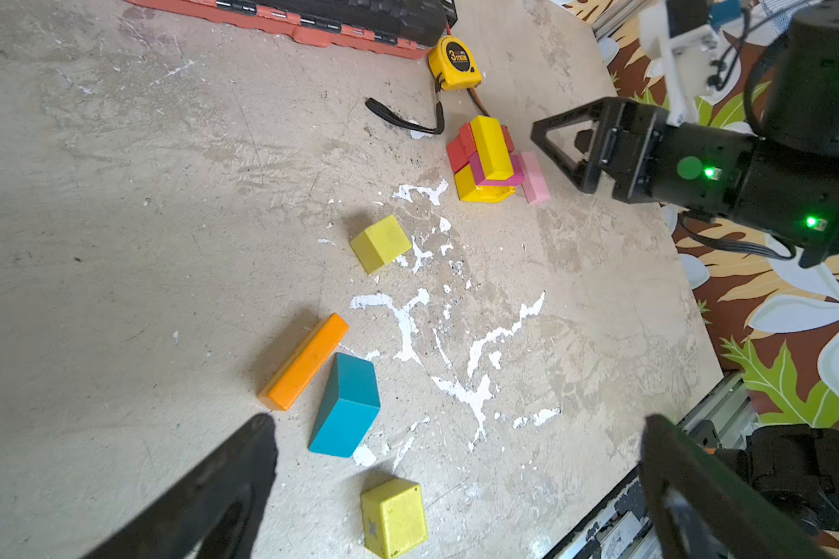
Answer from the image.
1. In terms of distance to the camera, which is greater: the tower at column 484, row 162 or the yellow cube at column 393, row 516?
The tower.
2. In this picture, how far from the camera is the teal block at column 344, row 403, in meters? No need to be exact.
Around 0.23 meters.
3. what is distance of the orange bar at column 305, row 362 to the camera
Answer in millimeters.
Around 222 millimeters.
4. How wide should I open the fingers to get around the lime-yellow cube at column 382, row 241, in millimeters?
Around 41 millimeters.
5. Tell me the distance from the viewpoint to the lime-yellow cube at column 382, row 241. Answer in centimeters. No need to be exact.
Around 28 centimeters.
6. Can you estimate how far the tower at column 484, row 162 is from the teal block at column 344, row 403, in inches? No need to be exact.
Around 9 inches.
